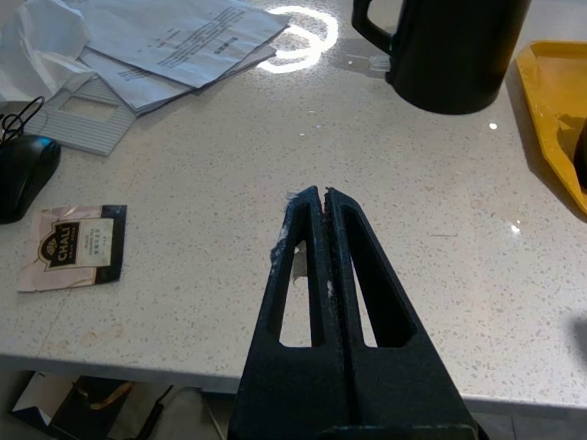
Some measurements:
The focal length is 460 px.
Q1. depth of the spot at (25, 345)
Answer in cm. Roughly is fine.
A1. Maybe 38cm.

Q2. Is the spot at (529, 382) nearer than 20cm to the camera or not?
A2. No

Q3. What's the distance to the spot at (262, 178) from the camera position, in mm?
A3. Depth: 489mm.

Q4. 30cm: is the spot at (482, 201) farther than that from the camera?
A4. Yes

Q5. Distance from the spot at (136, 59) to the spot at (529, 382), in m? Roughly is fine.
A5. ~0.57m

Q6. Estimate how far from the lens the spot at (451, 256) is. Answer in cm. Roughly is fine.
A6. Roughly 43cm from the viewpoint.

